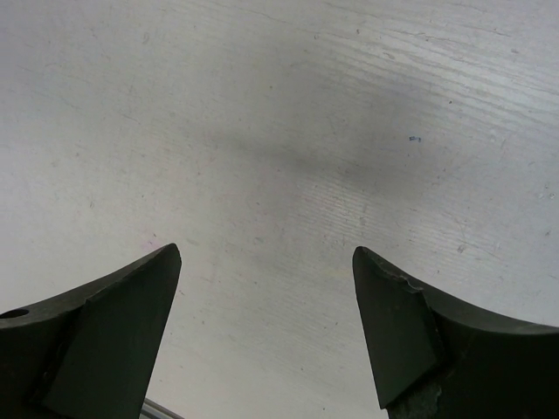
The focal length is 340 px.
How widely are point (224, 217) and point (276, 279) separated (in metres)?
0.063

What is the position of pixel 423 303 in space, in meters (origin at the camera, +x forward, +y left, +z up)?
(0.084, -0.035, -0.022)

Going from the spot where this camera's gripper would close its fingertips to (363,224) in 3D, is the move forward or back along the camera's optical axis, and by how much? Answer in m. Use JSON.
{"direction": "forward", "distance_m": 0.084}

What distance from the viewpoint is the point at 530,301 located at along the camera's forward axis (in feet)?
0.711

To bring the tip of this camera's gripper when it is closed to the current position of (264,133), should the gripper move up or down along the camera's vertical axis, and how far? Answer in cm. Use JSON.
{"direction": "up", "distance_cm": 7.2}

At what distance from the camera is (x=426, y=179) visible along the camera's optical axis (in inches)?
8.35

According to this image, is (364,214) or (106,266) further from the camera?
(106,266)

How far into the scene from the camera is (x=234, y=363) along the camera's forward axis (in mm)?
314

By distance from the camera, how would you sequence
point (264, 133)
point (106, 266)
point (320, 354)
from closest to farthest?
point (264, 133), point (320, 354), point (106, 266)

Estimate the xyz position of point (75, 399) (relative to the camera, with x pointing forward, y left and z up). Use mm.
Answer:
(75, 45, -41)

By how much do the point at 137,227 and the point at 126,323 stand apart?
21.4cm

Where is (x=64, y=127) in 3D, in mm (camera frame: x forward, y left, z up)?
(284, 181, 74)

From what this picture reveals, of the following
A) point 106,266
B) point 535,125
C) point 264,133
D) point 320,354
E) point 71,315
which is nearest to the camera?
point 71,315

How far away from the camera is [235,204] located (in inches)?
10.19

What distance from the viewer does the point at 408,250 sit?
230 mm

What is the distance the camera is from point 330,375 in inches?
11.20

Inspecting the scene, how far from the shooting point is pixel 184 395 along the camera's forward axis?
13.79 inches

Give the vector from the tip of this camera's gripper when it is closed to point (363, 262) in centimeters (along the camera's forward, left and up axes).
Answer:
(-1.7, -3.9, -0.2)

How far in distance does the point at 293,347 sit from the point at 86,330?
23.3 centimetres

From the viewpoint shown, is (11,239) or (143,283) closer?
(143,283)

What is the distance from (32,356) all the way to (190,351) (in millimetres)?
288

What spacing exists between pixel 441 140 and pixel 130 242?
0.260 meters

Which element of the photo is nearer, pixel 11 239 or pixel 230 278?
pixel 230 278

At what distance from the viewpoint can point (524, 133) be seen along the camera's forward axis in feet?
0.620

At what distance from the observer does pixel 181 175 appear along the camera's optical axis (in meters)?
0.265

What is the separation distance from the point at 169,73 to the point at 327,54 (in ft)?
0.370

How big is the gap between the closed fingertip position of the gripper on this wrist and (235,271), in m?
0.136
